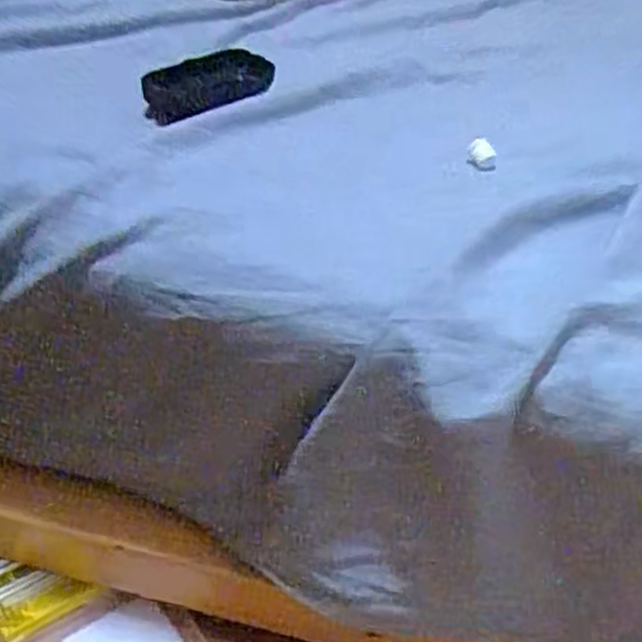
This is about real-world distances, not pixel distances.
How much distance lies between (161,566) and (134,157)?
0.330 metres

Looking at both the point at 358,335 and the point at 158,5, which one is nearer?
the point at 358,335

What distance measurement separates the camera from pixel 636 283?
478 millimetres

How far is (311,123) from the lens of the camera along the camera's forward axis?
23.83 inches

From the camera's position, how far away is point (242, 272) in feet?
1.628

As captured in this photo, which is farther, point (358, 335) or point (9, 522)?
point (9, 522)

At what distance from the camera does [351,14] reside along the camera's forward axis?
0.780m

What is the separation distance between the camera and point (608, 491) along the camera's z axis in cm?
45.7

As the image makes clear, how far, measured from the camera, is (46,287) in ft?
1.658

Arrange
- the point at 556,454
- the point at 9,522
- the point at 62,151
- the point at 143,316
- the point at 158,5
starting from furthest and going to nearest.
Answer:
the point at 158,5 > the point at 9,522 > the point at 62,151 > the point at 143,316 > the point at 556,454

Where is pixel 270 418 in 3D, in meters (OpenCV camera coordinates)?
(-0.034, 0.065, 0.507)

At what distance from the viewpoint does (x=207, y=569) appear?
2.011 feet

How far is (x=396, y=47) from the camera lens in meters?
0.771

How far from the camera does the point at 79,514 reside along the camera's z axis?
621mm

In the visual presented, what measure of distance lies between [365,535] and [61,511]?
265 millimetres

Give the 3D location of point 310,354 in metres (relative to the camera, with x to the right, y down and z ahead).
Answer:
(-0.007, 0.021, 0.478)

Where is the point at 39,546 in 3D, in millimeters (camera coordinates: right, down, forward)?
(-239, 191, 639)

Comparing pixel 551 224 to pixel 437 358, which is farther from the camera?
pixel 551 224

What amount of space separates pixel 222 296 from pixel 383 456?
0.473 feet

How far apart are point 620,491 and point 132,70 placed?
46.6 cm

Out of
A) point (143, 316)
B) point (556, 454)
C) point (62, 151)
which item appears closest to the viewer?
point (556, 454)

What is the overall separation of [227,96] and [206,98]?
0.058ft

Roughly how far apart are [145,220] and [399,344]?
18.6cm
